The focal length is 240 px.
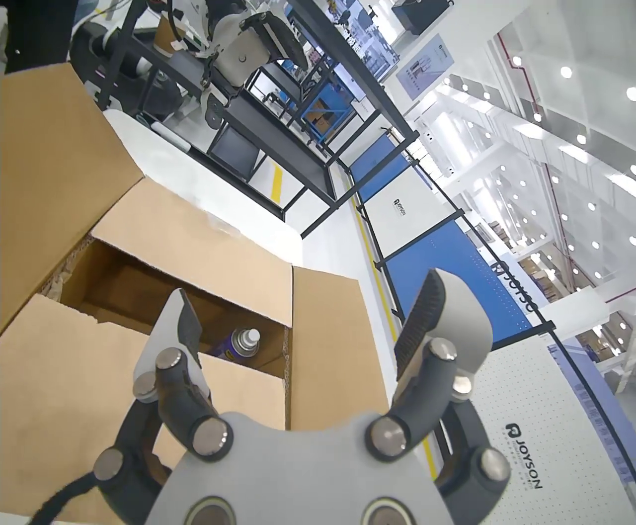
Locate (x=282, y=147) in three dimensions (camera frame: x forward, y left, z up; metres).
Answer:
(0.794, 0.074, 0.406)

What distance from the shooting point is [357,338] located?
0.320m

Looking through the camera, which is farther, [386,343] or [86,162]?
[386,343]

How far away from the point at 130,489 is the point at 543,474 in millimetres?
2334

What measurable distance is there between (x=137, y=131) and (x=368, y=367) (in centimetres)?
68.5

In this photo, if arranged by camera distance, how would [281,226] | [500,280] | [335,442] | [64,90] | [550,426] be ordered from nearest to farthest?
1. [335,442]
2. [64,90]
3. [281,226]
4. [550,426]
5. [500,280]

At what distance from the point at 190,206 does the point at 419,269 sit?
2771 mm

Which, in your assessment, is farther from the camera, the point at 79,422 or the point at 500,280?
the point at 500,280

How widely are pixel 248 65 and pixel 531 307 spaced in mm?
2496

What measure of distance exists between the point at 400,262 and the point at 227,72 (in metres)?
2.905

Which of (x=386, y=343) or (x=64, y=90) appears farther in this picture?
(x=386, y=343)

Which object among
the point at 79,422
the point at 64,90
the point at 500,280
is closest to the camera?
the point at 79,422

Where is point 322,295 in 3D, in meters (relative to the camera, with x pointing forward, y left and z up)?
(0.359, -0.026, -0.043)

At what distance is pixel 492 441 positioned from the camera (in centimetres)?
159.4

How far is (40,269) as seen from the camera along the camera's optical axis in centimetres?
16.7

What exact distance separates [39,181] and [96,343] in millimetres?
133

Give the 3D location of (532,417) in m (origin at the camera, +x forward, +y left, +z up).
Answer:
(1.491, -1.562, -1.007)

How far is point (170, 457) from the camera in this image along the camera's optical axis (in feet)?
0.542

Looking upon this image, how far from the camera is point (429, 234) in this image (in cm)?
274.5

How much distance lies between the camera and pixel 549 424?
1406 mm

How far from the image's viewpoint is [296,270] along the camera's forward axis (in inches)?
14.96

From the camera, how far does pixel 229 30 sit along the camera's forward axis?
0.827 ft

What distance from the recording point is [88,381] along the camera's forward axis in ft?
0.512
